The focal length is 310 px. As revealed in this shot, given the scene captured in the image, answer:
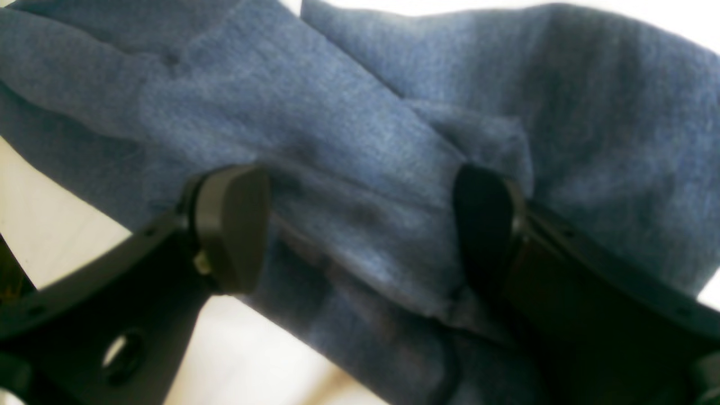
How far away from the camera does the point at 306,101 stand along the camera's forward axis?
0.322 feet
